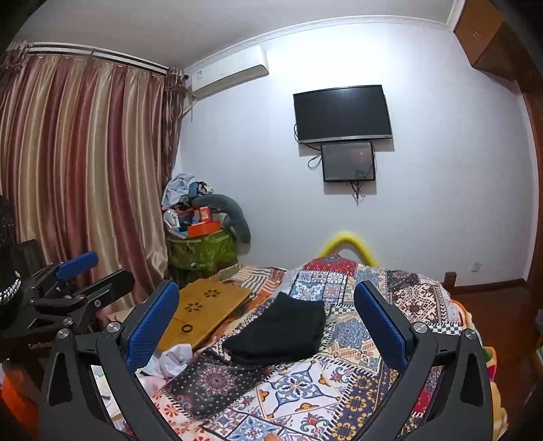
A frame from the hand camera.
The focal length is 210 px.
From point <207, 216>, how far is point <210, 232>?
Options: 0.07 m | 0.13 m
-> 0.13 m
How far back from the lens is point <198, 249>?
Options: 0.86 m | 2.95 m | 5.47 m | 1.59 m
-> 1.59 m
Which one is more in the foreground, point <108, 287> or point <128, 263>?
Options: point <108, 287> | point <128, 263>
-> point <108, 287>
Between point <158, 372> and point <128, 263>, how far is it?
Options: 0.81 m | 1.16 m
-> 1.16 m
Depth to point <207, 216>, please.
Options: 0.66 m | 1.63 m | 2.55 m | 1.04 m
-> 1.63 m
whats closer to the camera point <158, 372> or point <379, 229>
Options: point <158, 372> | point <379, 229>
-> point <158, 372>
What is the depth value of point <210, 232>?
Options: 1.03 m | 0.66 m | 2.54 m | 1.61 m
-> 1.61 m
